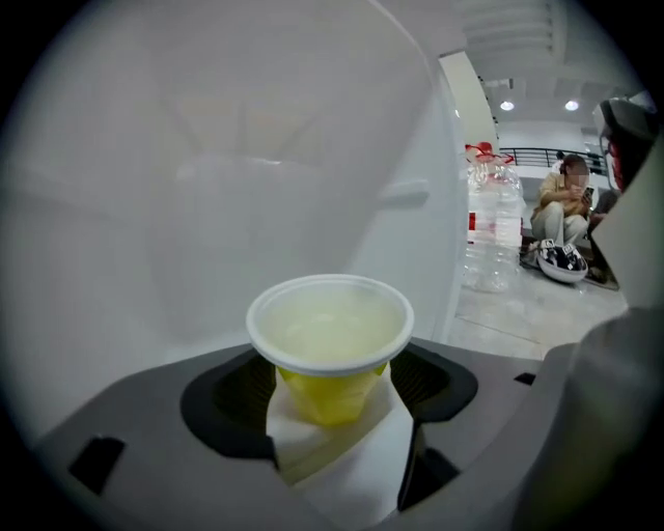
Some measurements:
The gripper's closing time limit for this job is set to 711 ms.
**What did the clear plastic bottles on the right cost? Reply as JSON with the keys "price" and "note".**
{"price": null, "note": "The price can't be told from the photo."}

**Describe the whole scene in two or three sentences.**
A white-rimmed cup with a yellow lower part sits in the foreground by a gray and black gripper, in front of a smooth white surface. To the right, clear plastic bottles with red tops stand on a pale floor. Farther back, a person crouches while holding a phone, in a bright room with ceiling lights.

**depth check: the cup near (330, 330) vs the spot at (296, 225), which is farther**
the spot at (296, 225)

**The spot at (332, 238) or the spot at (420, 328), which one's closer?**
the spot at (420, 328)

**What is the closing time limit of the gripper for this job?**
711 ms

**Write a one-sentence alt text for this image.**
A fisheye view of a white-rimmed cup with a yellow lower part near a dark gripper, with a person crouching in the background.

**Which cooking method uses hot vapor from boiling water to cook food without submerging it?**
Steaming

